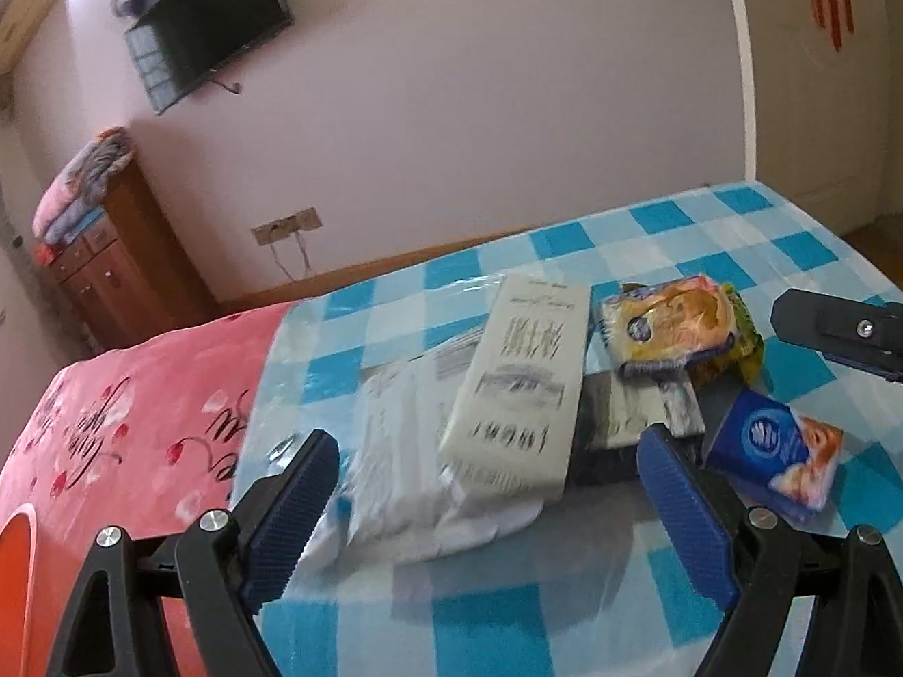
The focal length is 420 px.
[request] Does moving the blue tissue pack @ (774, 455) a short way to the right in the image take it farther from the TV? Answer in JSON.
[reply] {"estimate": "yes"}
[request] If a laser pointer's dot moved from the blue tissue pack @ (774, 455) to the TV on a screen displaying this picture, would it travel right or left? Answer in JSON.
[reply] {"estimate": "left"}
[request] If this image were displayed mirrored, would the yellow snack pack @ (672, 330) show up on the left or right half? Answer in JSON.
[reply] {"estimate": "left"}
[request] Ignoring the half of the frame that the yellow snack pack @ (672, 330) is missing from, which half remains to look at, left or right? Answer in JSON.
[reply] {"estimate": "right"}
